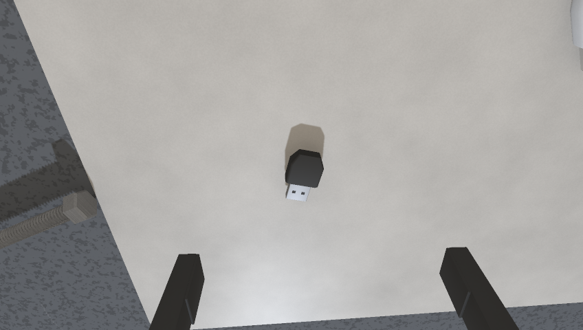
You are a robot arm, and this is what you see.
The bolt at [69, 210] — depth?
=> about 0.193 m
If I'm looking through this camera, how far away is the spot at [46, 79]?
=> about 0.170 m
Which is the more faraway one, the plug at [302, 174] or the spot at [284, 225]?
=> the spot at [284, 225]
I want to know how far the spot at [18, 15] is from the camera.
=> about 0.154 m
What's the camera's distance to the spot at [444, 327]?
=> about 0.303 m
Could you estimate how far the spot at [333, 285] is from the camera?
=> about 0.264 m
I'm wondering how far the spot at [333, 285] is from the bolt at [69, 210].
=> about 0.174 m
i need the depth for the spot at [83, 94]
=> about 0.174 m
